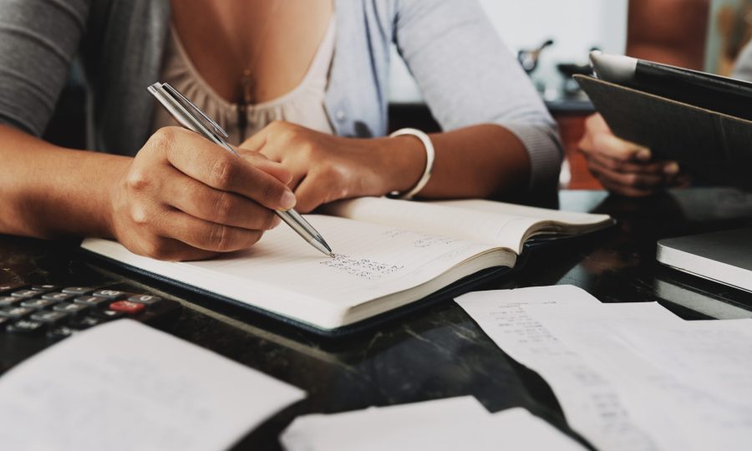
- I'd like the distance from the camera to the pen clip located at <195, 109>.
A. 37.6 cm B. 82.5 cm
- A
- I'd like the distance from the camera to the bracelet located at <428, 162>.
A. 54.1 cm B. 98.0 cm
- A
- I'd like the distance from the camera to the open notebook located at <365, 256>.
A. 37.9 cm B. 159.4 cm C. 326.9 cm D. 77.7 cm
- A
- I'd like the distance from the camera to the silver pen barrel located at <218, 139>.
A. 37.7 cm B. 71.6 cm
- A
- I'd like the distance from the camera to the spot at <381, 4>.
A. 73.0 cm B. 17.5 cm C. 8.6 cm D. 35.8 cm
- A
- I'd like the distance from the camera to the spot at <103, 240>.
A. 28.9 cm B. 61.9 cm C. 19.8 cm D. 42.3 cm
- D
